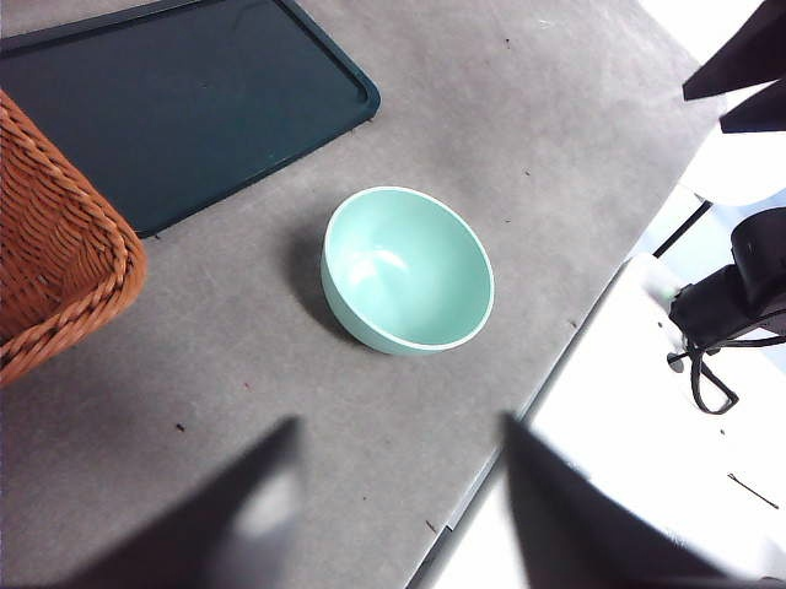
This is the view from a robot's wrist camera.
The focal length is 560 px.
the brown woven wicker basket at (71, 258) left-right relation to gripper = Left.
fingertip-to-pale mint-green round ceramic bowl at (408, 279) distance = 289 millimetres.
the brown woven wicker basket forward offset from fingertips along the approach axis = 171 millimetres.
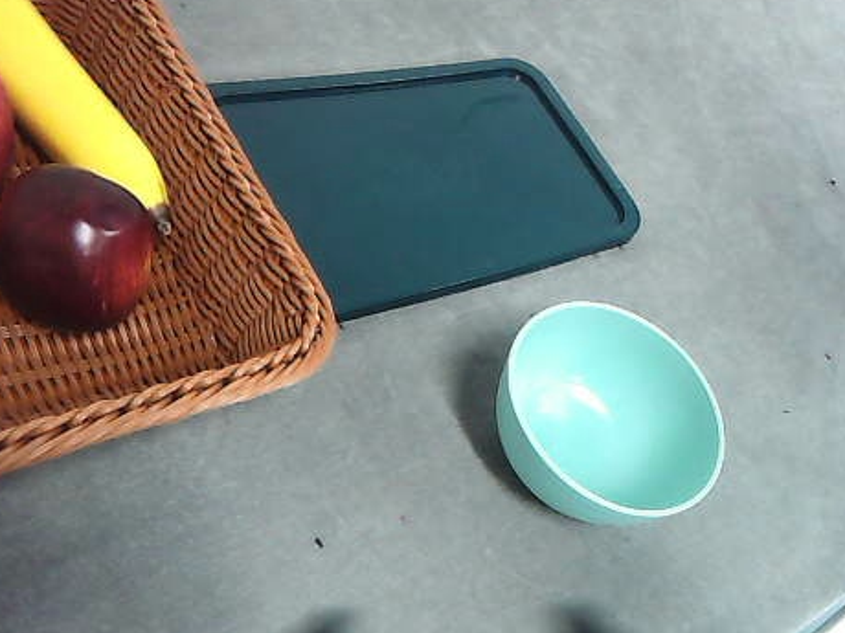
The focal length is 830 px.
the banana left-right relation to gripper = Left.
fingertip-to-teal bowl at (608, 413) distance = 357 millimetres.
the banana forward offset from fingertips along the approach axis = 292 millimetres.
